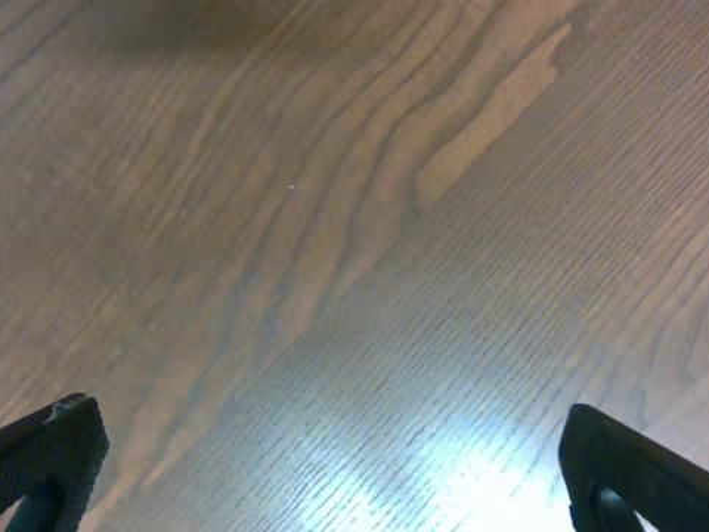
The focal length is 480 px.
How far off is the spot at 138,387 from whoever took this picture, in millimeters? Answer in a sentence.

The distance from the camera to the spot at 138,387 is 262 mm.

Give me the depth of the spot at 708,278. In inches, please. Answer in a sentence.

Looking through the camera, the spot at 708,278 is about 11.0 in away.

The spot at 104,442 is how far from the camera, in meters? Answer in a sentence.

Looking through the camera, the spot at 104,442 is about 0.100 m away.

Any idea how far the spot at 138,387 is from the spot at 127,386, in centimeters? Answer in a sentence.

The spot at 127,386 lies at a distance from the spot at 138,387 of about 0.6 cm.

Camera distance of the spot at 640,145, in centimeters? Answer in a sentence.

The spot at 640,145 has a depth from the camera of 27.0 cm.

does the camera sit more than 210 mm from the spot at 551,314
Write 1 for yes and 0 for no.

1

